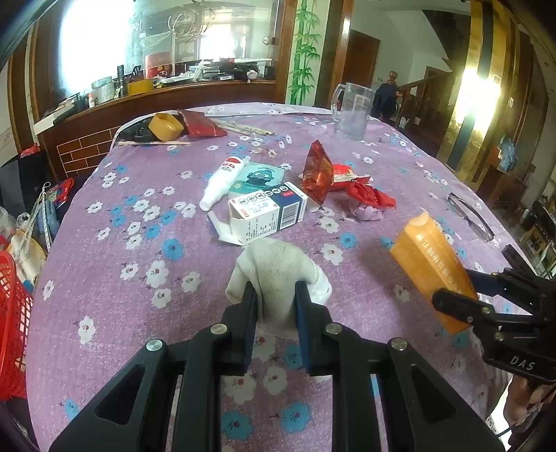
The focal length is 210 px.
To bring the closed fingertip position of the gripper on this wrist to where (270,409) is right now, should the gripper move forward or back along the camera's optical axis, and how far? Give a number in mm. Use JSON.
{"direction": "back", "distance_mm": 23}

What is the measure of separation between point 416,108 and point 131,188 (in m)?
3.634

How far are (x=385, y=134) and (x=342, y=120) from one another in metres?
0.191

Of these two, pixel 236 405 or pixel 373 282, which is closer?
pixel 236 405

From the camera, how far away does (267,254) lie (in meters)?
0.116

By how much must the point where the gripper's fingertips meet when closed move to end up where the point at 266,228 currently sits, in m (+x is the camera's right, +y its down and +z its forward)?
(-0.010, -0.038, 0.082)

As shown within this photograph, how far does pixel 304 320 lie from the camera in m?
0.086

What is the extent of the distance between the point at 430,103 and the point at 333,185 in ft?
11.080

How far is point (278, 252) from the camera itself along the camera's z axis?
0.117 meters

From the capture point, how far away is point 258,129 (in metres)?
0.458

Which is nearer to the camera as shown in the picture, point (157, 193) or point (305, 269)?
point (305, 269)

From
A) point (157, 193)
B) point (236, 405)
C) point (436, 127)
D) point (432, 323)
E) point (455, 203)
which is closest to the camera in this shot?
point (236, 405)

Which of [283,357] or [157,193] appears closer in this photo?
[283,357]

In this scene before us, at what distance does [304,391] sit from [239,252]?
0.448ft

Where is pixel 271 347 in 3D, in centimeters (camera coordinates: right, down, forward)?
(-0.3, 8.5, 14.3)

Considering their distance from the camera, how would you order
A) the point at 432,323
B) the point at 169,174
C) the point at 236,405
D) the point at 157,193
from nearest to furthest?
the point at 236,405
the point at 432,323
the point at 157,193
the point at 169,174

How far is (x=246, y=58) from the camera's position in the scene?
69.6 centimetres

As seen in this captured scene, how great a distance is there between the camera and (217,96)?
0.665 metres

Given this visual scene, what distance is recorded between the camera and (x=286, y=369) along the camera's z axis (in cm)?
13.1

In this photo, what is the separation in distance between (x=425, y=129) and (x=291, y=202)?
3.356 meters

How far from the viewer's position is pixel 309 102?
3.081ft

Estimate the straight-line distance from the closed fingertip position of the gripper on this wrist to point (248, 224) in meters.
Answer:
0.079

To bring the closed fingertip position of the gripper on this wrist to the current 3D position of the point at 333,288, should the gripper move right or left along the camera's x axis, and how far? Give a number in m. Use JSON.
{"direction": "right", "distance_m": 0.052}

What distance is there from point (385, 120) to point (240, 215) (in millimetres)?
3300

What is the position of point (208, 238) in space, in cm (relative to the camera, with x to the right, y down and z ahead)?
(-6.9, 0.6, 21.1)

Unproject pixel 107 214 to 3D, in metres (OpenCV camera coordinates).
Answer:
(-0.225, -0.024, 0.217)

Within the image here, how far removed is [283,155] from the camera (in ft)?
1.195
